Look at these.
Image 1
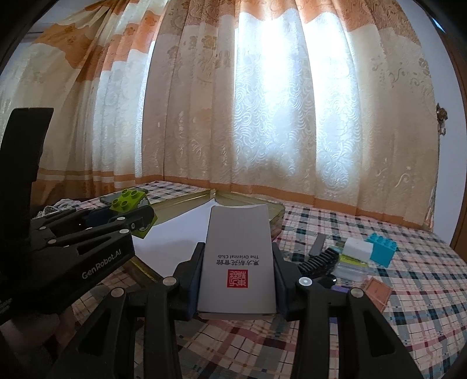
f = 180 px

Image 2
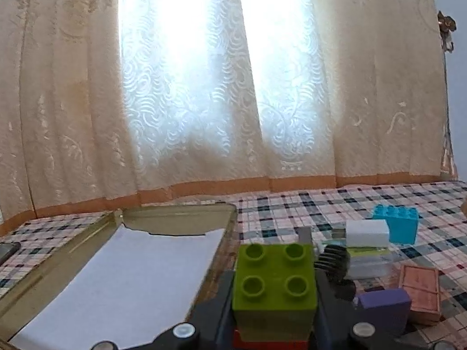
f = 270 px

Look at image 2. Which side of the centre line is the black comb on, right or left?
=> Right
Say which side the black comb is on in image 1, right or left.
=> Right
